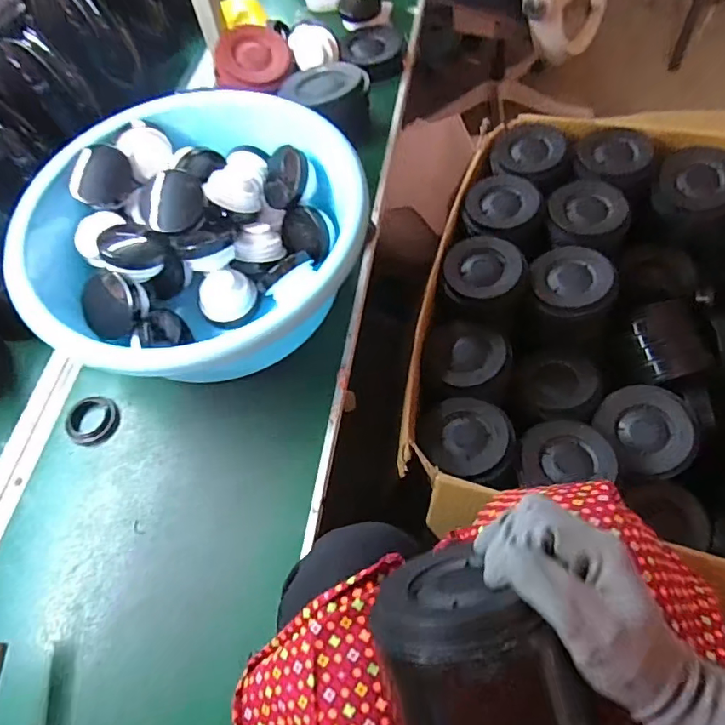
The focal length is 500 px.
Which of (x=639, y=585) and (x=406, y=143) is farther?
(x=406, y=143)

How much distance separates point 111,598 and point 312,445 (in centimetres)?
24.9

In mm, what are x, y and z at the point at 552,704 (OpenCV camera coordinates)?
(110, 198, 291)

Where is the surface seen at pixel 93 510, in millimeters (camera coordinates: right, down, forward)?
(-290, 160, 541)

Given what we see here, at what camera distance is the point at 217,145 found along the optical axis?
660 mm

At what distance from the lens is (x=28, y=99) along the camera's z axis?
67.8 cm

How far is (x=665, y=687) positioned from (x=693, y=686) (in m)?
0.02

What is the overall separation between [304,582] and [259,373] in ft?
0.79

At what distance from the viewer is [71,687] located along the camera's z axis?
46.2 centimetres

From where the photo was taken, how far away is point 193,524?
534 mm

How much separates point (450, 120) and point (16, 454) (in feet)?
3.59

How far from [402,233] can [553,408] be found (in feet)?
1.44

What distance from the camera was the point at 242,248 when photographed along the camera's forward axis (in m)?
0.61

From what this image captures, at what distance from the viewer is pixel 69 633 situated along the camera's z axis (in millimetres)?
482

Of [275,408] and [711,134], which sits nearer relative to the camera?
[275,408]

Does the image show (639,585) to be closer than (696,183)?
Yes

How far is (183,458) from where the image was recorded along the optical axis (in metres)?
0.56

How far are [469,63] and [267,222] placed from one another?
1854 millimetres

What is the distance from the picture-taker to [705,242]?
2.557 ft

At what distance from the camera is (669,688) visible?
0.27m

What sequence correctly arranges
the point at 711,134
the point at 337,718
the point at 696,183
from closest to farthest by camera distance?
the point at 337,718 < the point at 696,183 < the point at 711,134

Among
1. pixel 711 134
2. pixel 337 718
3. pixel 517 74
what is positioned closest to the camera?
pixel 337 718

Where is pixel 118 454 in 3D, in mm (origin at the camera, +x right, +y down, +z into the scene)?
(-274, 104, 565)
